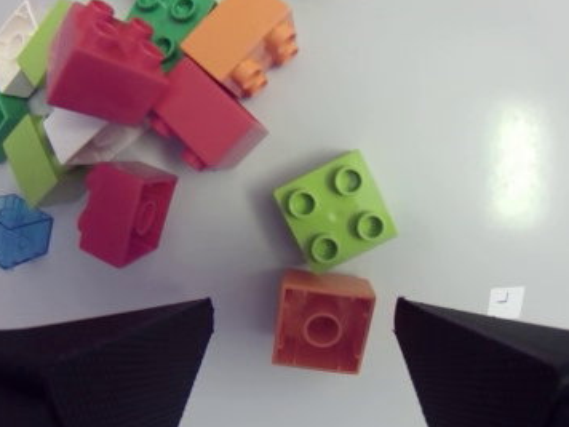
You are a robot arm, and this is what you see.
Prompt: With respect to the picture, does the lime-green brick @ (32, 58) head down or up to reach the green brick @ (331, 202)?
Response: down

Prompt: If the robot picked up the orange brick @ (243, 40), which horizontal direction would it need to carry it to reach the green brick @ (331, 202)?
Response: right

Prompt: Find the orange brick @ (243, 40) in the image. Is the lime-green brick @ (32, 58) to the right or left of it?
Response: left

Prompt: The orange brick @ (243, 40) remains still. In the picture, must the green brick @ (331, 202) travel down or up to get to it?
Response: up

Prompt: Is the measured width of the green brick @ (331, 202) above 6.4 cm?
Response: no

